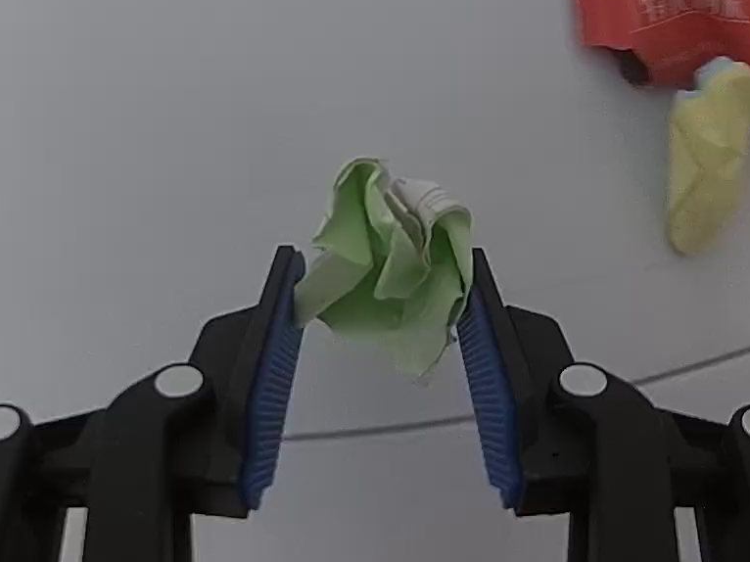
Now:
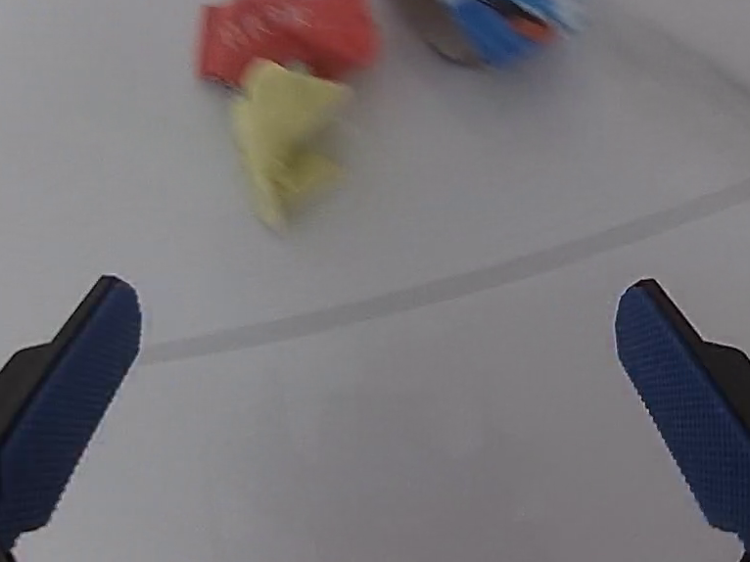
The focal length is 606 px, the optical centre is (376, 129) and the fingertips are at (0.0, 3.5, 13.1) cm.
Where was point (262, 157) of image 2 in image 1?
[724, 171]
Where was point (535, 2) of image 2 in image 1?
out of view
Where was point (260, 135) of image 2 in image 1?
[731, 147]
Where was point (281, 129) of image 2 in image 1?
[744, 145]
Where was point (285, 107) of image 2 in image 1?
out of view
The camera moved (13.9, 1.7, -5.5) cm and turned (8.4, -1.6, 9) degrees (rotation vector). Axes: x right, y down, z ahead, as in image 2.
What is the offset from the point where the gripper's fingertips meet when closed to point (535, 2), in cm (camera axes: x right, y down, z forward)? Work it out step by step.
Same point in image 1: out of view, so can't triangulate
Estimated depth ≈ 21.3 cm
Right of the camera ≈ 5.8 cm
Down from the camera ≈ -4.6 cm
Offset = (right, down, depth) − fingertips = (5.8, -4.6, 21.3) − (0.0, 3.5, 13.1) = (5.8, -8.1, 8.2) cm
Between the fingers? no
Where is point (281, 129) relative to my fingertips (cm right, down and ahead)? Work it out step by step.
Same point in image 1: (744, 145)
Lens distortion: too large to triangulate
Estimated depth ≈ 19.5 cm
Right of the camera = (x − centre x) × depth / focal length = (281 − 376) × 19.5 / 606 = -3.1 cm
Down from the camera = (y − centre y) × depth / focal length = (129 − 129) × 19.5 / 606 = 0.0 cm
Offset = (right, down, depth) − fingertips = (-3.1, 0.0, 19.5) − (0.0, 3.5, 13.1) = (-3.1, -3.5, 6.4) cm
Between the fingers? no
